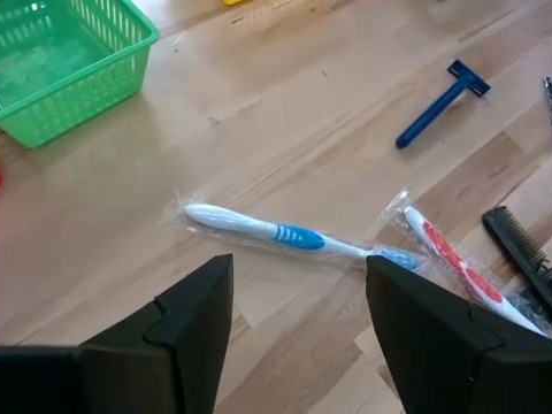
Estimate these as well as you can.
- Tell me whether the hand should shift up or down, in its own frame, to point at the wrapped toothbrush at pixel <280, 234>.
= down
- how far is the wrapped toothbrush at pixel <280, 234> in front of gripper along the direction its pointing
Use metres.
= 0.128
